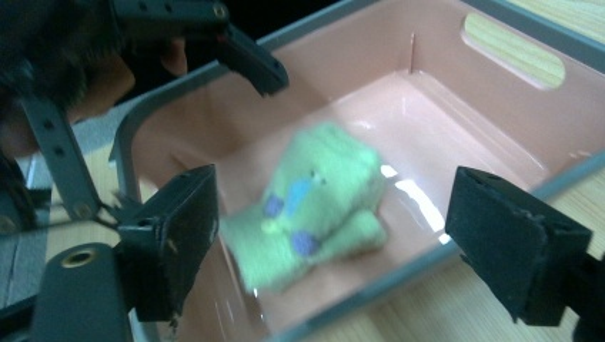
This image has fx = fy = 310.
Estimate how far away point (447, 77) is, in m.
0.271
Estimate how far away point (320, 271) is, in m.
0.214
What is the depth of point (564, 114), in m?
0.192
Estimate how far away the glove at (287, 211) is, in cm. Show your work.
Actual size: about 10.9 cm
Edge pixels: (223, 240), (380, 170)
Size in pixels = sqrt((380 - 223)^2 + (240 - 170)^2) = 172 px
Distance from the camera = focal length * actual size / size in pixels = 310 * 10.9 / 172 = 19.6 cm
